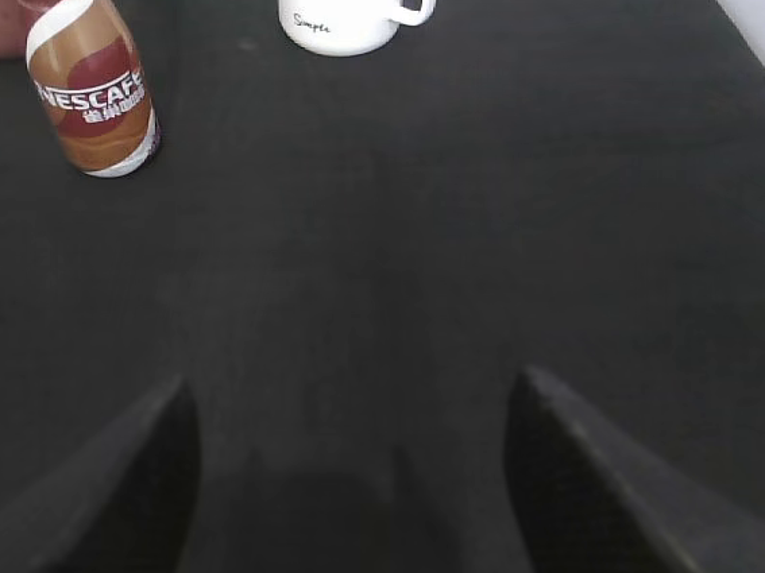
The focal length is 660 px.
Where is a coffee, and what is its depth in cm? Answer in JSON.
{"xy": [93, 91], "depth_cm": 30.6}
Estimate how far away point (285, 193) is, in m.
0.347
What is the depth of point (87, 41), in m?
0.292
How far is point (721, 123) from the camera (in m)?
0.371
